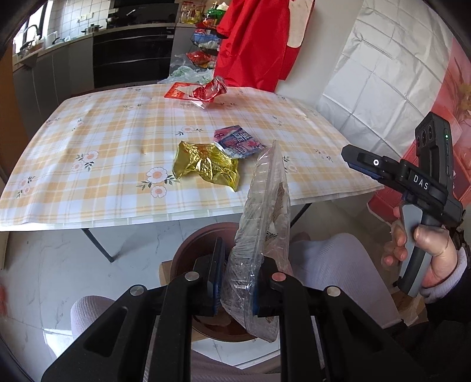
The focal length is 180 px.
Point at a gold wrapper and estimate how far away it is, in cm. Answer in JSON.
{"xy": [205, 165], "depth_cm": 31.3}
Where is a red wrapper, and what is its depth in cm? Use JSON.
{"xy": [205, 91], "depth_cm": 47.6}
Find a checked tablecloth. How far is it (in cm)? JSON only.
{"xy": [103, 141], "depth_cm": 32.4}
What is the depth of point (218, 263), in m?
0.083
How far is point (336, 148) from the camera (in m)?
0.571
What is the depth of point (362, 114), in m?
0.712
